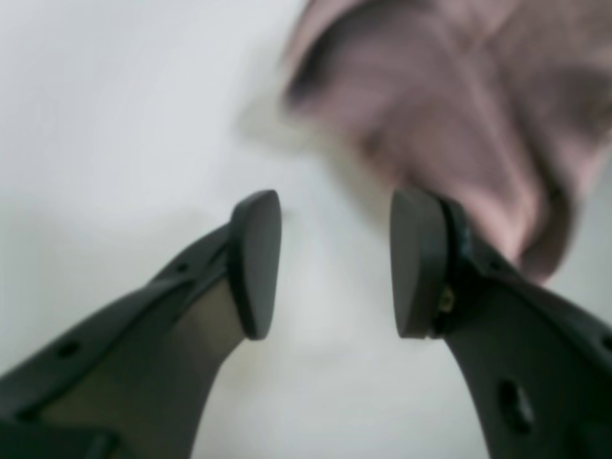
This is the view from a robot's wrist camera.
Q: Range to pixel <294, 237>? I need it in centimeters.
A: It's about 20.9 cm away.
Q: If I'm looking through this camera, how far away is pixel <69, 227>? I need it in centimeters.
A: Pixel <69, 227> sits about 24.0 cm away.
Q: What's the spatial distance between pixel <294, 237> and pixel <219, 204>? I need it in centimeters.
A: I get 5.0 cm.
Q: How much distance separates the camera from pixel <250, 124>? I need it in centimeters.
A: The camera is 20.7 cm from pixel <250, 124>.
